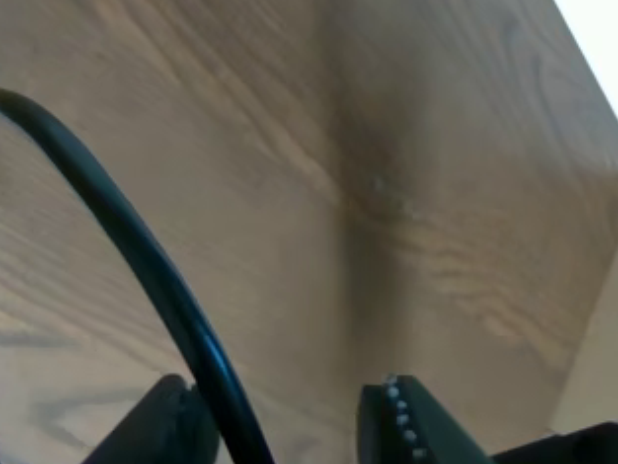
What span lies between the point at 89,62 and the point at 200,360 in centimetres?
32.8

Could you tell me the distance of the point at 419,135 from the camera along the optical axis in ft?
1.957

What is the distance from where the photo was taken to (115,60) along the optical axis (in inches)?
15.13

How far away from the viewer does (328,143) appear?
52.2cm

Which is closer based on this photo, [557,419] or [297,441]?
[297,441]

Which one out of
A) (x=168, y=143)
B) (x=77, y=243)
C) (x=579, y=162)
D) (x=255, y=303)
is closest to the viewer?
(x=77, y=243)

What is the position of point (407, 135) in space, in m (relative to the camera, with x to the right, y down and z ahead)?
(0.090, -0.089, 0.585)

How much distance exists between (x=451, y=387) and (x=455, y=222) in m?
0.192

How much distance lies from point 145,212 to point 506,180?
1.449 feet

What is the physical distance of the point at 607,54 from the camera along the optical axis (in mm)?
755

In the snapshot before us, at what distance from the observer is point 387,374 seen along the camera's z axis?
644 mm

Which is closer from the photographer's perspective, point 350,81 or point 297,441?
point 350,81

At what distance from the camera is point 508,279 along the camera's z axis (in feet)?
2.506

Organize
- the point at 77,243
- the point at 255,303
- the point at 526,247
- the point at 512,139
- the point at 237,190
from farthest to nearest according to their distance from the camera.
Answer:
the point at 526,247 > the point at 512,139 > the point at 255,303 > the point at 237,190 > the point at 77,243

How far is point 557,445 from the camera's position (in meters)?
0.157

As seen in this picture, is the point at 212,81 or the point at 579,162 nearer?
the point at 212,81

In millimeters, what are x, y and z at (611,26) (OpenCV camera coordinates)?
(336, -229, 707)

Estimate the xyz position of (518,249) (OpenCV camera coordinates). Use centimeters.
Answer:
(24.6, 2.0, 76.8)

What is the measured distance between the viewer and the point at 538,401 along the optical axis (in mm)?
888

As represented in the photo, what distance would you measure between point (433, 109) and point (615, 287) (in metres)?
0.519

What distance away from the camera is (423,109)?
1.946 ft

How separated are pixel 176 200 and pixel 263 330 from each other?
0.457ft
